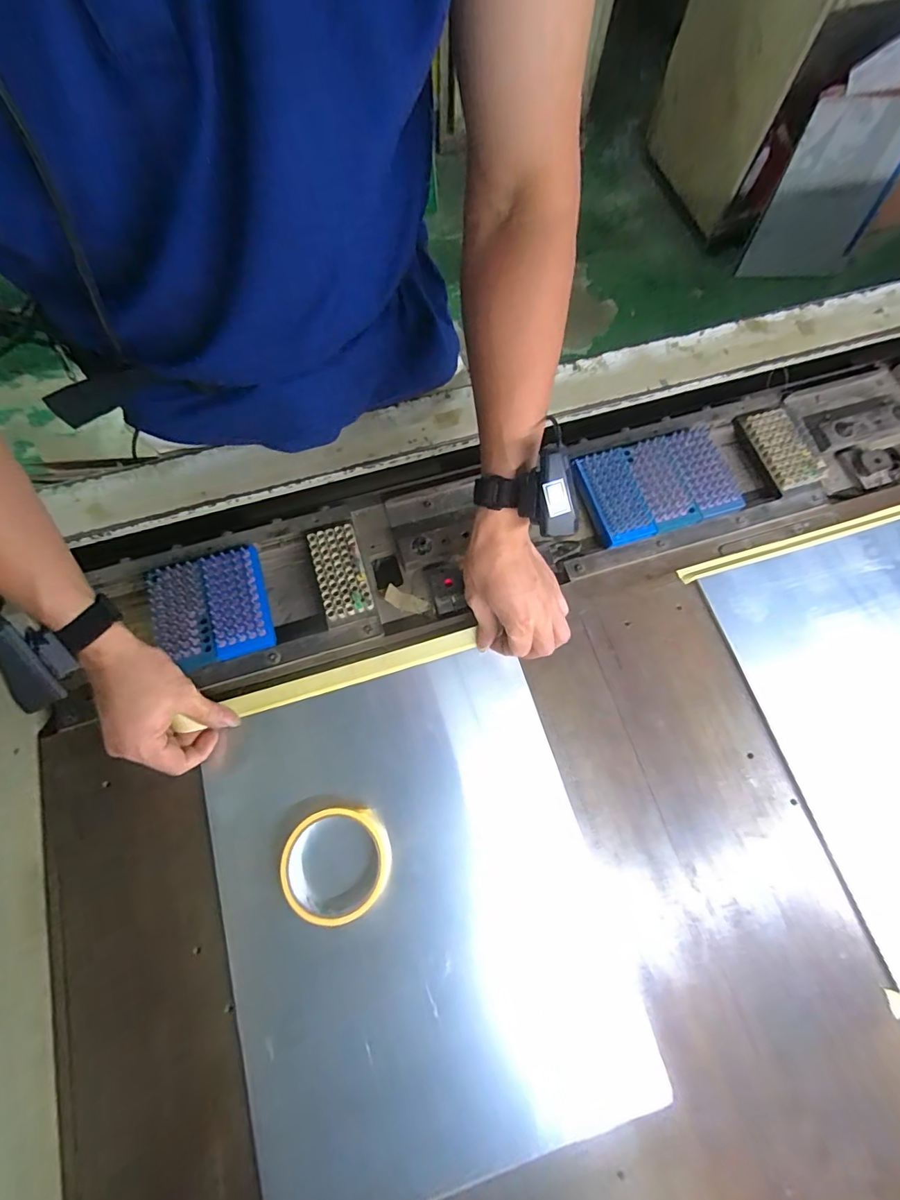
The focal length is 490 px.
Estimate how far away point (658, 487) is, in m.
0.566
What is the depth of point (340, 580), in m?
0.529
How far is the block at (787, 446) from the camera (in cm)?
60.5
